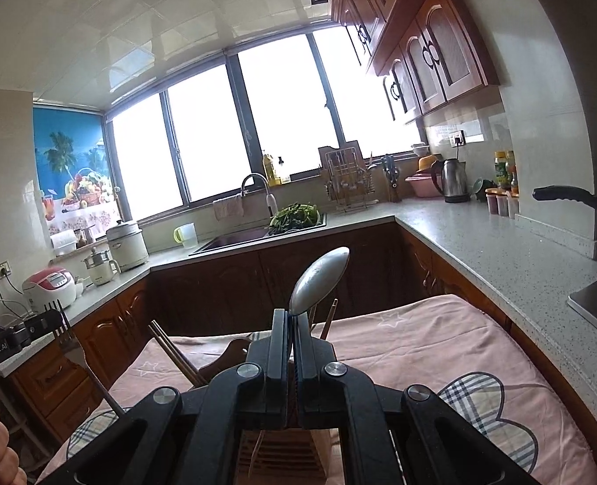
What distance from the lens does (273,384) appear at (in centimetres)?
7.5

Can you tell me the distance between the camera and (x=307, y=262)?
1.35 metres

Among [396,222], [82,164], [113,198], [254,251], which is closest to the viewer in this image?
[396,222]

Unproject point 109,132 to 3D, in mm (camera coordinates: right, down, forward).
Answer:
(-1774, -1061, 1941)

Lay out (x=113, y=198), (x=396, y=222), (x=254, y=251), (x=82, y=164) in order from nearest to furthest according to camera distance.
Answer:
(x=396, y=222)
(x=254, y=251)
(x=82, y=164)
(x=113, y=198)

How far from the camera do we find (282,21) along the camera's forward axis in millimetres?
1518

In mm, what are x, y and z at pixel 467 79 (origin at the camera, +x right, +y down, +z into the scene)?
(568, -539, 646)

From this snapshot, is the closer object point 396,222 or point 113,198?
point 396,222

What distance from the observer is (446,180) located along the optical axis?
3.977 ft

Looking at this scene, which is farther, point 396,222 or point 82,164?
point 82,164

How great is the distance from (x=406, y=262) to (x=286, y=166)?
3.557 feet

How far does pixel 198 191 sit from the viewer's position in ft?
6.87

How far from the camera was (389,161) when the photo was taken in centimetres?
153.5

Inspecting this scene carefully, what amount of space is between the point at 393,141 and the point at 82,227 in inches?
96.83

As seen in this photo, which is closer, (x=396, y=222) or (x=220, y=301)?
(x=396, y=222)

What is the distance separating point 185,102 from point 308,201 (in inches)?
53.77

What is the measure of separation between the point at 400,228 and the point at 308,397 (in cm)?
121.0

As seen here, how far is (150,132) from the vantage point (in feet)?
6.50

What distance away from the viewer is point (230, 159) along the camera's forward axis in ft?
6.59

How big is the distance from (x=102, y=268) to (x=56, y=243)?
0.42 m

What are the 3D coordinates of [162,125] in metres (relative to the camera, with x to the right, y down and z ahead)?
(-1.158, -1.015, 1.959)

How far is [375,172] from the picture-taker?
1.58 m

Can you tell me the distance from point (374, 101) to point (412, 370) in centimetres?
194.2
